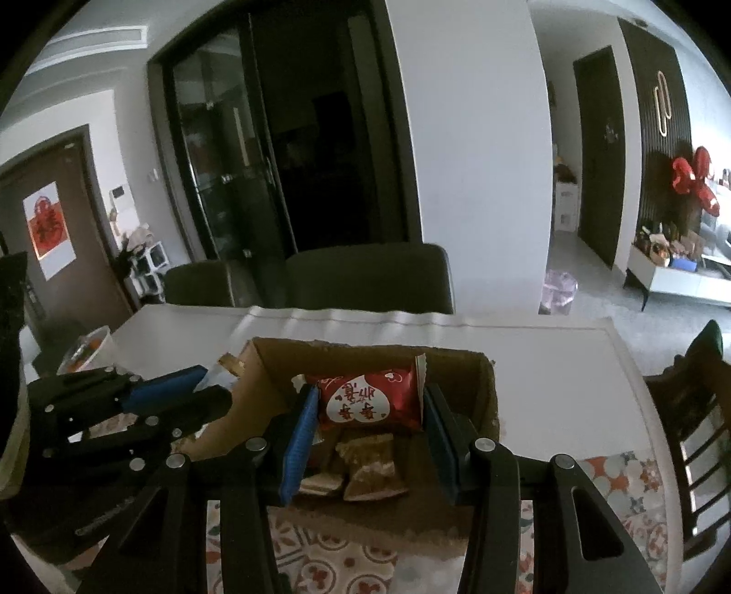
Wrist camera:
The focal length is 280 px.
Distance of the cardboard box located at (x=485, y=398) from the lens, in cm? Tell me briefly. Looks like 19.4 cm.
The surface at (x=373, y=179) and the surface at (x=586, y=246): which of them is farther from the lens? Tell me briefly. The surface at (x=586, y=246).
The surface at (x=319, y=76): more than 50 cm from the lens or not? Yes
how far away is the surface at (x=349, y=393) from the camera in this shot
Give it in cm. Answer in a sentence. It's roughly 11.6 cm from the lens.
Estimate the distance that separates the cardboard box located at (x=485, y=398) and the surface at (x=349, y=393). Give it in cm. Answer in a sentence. The distance is about 12.7 cm.
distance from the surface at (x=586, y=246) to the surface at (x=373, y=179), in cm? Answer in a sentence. They're about 250.4 cm apart.
